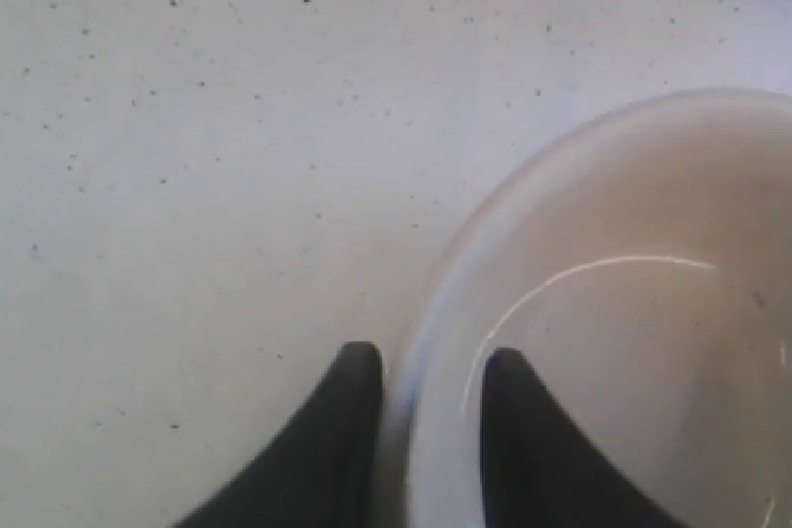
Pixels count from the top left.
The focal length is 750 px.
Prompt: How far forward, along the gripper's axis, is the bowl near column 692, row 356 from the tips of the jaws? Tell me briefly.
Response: Estimated 1.6 inches.

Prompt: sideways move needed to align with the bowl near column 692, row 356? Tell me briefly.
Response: Estimate: 2.1 inches to the right.

